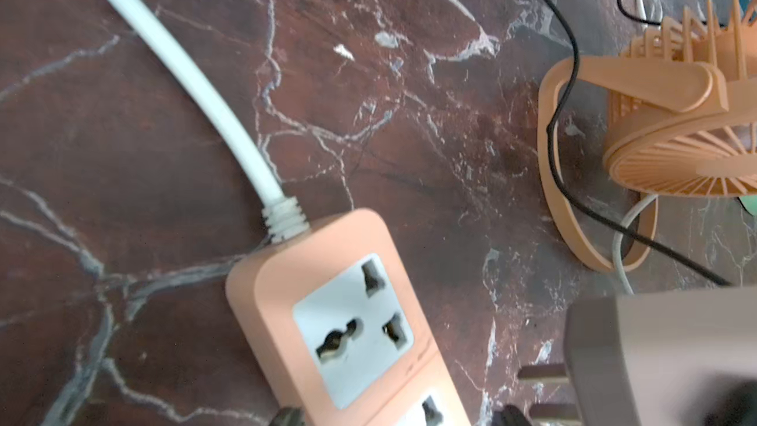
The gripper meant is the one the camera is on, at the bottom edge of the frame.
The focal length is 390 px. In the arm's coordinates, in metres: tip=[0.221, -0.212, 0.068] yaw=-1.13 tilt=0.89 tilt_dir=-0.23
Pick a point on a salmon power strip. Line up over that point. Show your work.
Salmon power strip: pixel (274, 277)
Where the gripper would land: (340, 396)
Offset right in the picture: about -0.022 m
Offset up in the picture: about 0.033 m
Picture right, in the arm's axes = (cos(yaw), sin(yaw)) = (cos(-1.13), sin(-1.13)) = (0.427, -0.904)
Picture up, in the arm's axes = (-sin(yaw), cos(yaw)) = (0.904, 0.427)
Move = offset right * picture right + offset up * picture up = -0.022 * (0.427, -0.904) + 0.033 * (0.904, 0.427) = (0.020, 0.034) m
Goal = tip + move = (0.221, -0.212) + (0.020, 0.034) = (0.241, -0.178) m
Distance to move = sqrt(0.020^2 + 0.034^2) = 0.039 m
Lined up before the move (within 0.02 m)? 0.039 >= 0.02, so no
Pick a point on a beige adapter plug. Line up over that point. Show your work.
Beige adapter plug: pixel (685, 383)
Where the gripper would land: (340, 396)
Offset right in the picture: about 0.038 m
Offset up in the picture: about 0.011 m
Picture right, in the arm's axes = (cos(yaw), sin(yaw)) = (cos(-1.13), sin(-1.13)) = (0.427, -0.904)
Picture up, in the arm's axes = (-sin(yaw), cos(yaw)) = (0.904, 0.427)
Move = offset right * picture right + offset up * picture up = 0.038 * (0.427, -0.904) + 0.011 * (0.904, 0.427) = (0.026, -0.030) m
Goal = tip + move = (0.221, -0.212) + (0.026, -0.030) = (0.247, -0.242) m
Distance to move = sqrt(0.026^2 + (-0.030)^2) = 0.040 m
Lined up before the move (within 0.02 m)? 0.040 >= 0.02, so no
